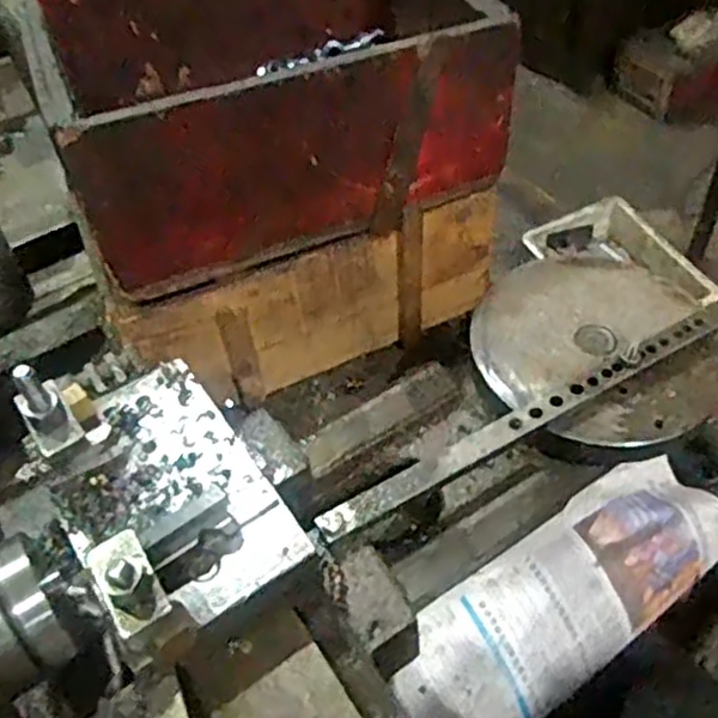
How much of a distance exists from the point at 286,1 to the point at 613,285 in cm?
42.9

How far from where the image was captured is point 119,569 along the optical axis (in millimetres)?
371

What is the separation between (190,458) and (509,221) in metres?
0.57

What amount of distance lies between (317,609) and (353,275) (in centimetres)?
31.9

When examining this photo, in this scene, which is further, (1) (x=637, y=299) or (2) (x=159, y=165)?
(1) (x=637, y=299)

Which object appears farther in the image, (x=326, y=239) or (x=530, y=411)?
(x=326, y=239)

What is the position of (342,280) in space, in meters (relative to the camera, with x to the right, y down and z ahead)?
(-0.014, -0.071, 0.689)

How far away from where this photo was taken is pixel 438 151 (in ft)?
2.07

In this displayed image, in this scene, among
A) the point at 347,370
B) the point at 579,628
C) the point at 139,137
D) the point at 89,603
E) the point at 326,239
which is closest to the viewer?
the point at 89,603

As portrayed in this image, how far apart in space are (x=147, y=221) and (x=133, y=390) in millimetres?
130

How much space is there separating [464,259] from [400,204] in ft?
0.38

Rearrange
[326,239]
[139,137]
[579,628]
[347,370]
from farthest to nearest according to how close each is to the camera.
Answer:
[347,370]
[326,239]
[579,628]
[139,137]

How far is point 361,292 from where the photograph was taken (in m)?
0.71

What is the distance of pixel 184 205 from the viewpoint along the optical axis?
57.0 cm

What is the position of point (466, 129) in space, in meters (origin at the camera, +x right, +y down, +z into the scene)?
(0.089, -0.190, 0.631)

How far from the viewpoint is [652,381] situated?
0.56 metres

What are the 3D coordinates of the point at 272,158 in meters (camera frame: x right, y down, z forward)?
(-0.065, -0.150, 0.572)

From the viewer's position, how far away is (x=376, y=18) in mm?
763

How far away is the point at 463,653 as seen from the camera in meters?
0.56

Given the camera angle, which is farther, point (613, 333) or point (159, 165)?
point (613, 333)

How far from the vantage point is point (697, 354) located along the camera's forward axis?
574 millimetres

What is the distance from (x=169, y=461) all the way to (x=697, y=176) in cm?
223.1

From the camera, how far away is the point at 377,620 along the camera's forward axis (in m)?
0.47
